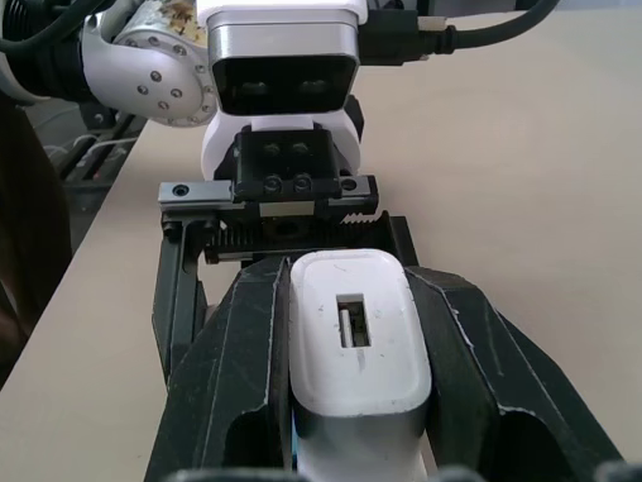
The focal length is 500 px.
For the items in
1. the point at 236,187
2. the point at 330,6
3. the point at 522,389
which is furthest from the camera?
the point at 236,187

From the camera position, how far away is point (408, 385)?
75mm

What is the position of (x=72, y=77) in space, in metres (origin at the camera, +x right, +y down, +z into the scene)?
(-0.126, -0.083, 0.245)

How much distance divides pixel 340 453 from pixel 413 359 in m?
0.018

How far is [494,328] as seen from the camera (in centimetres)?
7.1

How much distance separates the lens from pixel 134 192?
313 millimetres

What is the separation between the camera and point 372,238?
179 mm

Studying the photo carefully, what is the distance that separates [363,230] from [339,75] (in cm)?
6.0

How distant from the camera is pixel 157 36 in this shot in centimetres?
22.7

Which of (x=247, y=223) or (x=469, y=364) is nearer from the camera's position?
(x=469, y=364)

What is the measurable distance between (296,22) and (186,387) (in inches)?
3.94

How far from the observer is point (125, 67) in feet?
0.766

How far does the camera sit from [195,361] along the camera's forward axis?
66mm

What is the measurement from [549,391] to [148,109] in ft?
0.777

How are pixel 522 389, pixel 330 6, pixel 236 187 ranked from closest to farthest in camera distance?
pixel 522 389 → pixel 330 6 → pixel 236 187

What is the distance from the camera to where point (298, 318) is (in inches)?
3.30

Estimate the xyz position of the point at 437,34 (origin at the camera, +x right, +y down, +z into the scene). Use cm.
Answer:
(3.7, -6.6, 15.8)

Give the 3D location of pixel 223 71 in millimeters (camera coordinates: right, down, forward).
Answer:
(-26, -46, 132)

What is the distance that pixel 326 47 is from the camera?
12.9 cm

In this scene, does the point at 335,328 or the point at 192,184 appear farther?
the point at 192,184

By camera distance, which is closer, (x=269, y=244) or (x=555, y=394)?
(x=555, y=394)

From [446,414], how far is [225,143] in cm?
14.7
